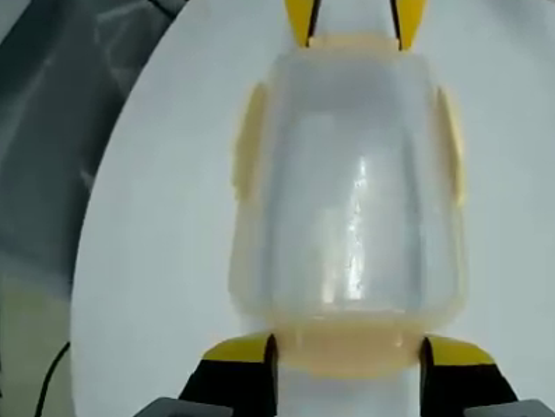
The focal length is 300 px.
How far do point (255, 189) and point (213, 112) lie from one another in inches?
3.83

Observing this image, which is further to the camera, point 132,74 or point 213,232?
point 132,74

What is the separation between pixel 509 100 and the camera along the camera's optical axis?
226 mm

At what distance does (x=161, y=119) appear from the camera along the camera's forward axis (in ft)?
0.887

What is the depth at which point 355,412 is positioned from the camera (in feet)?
0.507

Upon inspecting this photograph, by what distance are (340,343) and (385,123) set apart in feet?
0.592

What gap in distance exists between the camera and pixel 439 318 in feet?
0.548

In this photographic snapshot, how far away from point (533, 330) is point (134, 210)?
13.23 inches

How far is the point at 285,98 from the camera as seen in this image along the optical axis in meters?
0.245

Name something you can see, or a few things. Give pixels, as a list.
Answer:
- grey mesh chair (11, 147)
- clear plastic food container (350, 203)

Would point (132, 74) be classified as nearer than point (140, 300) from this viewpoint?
No

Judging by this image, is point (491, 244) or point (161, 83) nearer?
point (491, 244)

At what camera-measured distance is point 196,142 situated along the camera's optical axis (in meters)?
0.251

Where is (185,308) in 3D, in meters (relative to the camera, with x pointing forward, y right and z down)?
(0.198, -0.069, 0.070)

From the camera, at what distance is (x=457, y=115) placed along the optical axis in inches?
8.86

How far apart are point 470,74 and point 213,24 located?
0.319 metres

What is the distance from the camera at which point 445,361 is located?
76 mm

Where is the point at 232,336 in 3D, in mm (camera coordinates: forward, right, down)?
(186, -33, 85)
